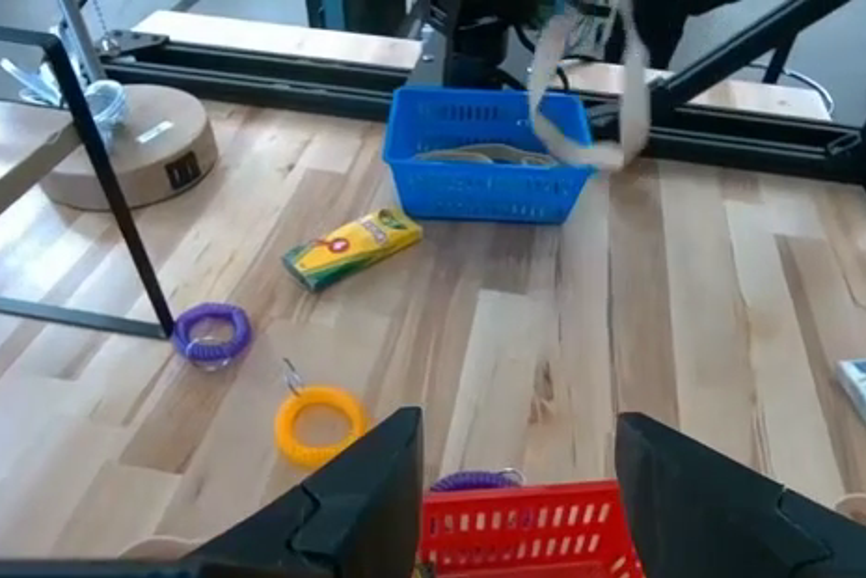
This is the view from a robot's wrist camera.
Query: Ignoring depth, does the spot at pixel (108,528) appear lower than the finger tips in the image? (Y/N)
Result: Y
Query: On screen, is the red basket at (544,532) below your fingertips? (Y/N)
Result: Y
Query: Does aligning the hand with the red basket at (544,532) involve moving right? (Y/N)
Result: Y
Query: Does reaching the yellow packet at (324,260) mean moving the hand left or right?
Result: left
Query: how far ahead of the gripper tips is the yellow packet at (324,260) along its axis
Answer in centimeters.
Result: 30.9 centimeters
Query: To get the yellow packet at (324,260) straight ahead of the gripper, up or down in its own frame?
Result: down
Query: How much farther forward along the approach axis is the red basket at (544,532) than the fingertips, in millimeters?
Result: 132 millimeters
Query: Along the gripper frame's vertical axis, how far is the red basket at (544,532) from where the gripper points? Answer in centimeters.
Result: down by 12.1 centimeters
